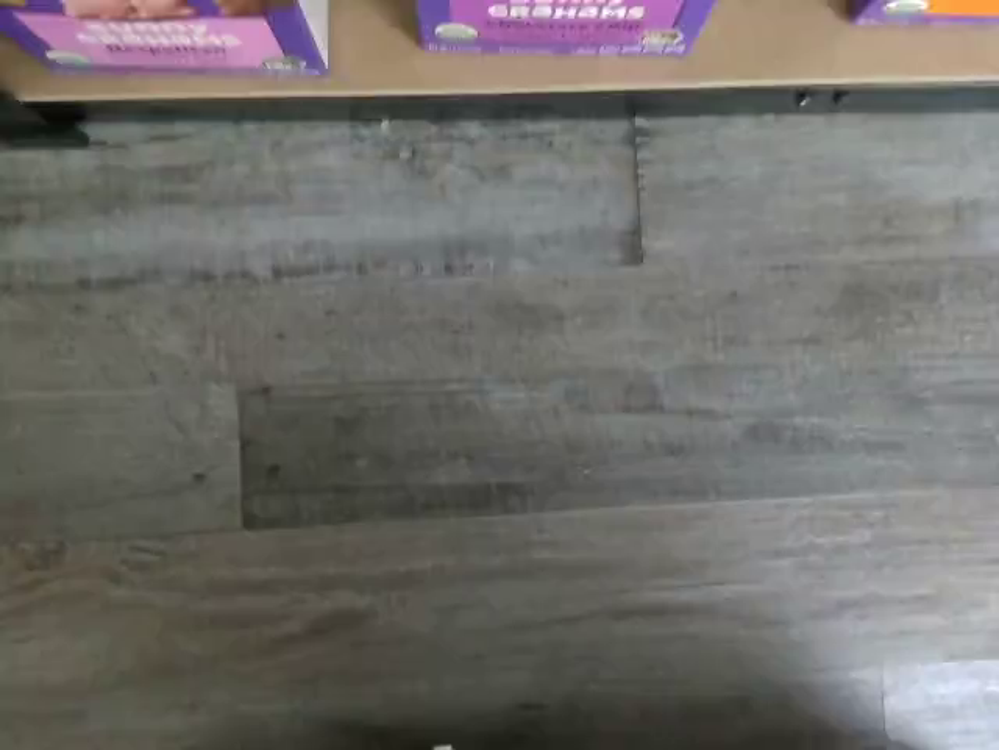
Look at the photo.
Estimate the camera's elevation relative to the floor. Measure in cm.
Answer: 55.3
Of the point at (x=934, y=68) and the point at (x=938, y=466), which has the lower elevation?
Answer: point at (x=938, y=466)
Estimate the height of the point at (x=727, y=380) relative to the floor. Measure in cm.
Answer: 0.0
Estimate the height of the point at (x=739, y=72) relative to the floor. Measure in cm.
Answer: 6.9
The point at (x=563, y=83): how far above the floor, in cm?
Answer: 6.6
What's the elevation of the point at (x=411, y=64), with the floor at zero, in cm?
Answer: 7.0
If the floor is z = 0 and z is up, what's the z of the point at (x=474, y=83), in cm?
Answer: 6.7
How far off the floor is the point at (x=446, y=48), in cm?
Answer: 7.7
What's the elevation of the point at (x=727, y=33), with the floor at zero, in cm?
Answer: 7.0
